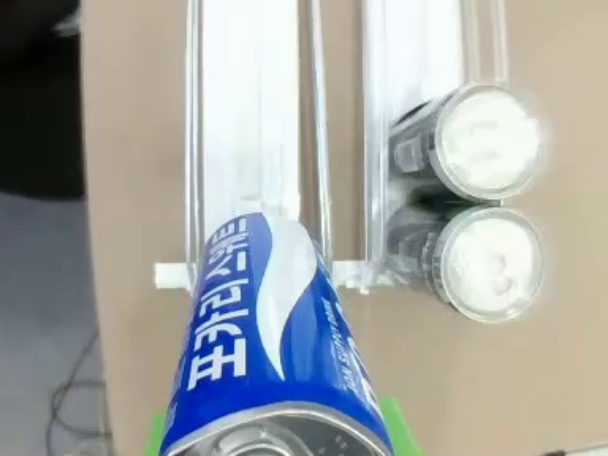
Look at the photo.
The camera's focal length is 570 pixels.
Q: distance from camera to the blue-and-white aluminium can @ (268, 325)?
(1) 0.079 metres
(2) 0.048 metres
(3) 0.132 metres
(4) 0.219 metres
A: 3
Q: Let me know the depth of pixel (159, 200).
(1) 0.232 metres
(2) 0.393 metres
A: 2
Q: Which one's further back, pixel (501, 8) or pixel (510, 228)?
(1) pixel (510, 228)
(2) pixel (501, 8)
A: 2
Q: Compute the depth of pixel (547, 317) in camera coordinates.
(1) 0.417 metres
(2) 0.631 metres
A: 1
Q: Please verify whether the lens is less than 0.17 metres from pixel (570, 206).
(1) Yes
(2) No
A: 2
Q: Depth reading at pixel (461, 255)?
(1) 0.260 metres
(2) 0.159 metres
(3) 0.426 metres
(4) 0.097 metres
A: 1
